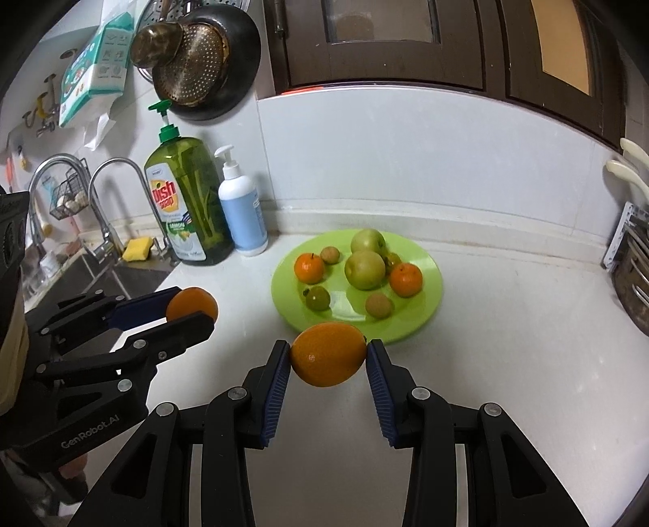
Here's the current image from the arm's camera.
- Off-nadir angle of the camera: 53°
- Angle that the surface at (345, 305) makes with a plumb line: 89°
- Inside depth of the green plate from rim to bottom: 16 millimeters
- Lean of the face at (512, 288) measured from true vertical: 90°
